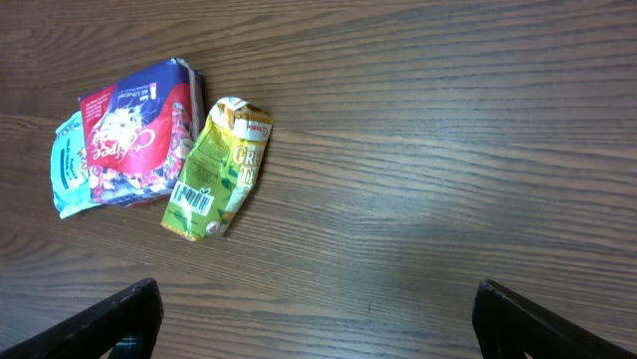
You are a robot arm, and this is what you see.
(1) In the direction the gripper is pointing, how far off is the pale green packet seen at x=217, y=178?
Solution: ~19.8 cm.
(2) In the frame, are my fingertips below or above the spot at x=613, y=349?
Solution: Above.
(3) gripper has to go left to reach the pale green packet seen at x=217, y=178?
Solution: Yes.
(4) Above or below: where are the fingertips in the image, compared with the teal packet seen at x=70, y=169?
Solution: Below.
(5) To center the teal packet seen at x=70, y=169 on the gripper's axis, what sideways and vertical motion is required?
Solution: Left by 27.9 cm; down by 7.0 cm.
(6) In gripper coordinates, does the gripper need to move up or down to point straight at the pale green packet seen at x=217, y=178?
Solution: Down.
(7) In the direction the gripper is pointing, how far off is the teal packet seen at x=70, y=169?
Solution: ~25.9 cm.
